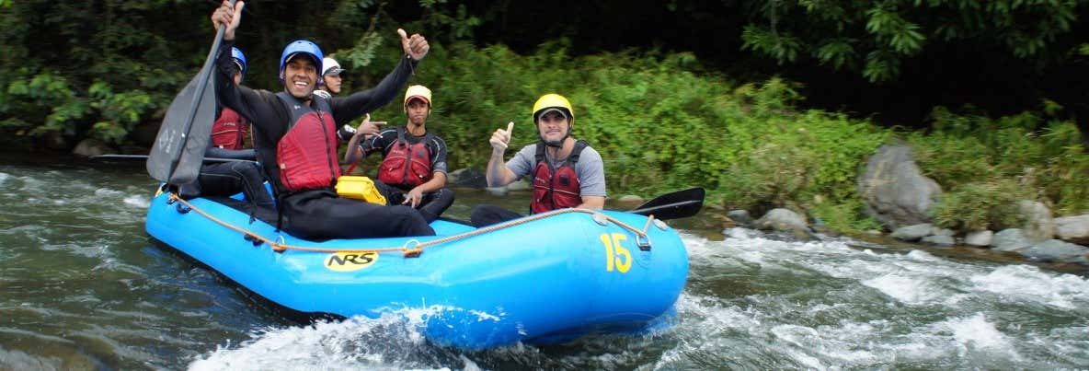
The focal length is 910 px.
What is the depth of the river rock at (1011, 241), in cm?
682.8
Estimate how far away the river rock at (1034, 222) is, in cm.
696.9
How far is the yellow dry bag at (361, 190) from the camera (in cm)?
441.4
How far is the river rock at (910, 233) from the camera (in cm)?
719.1
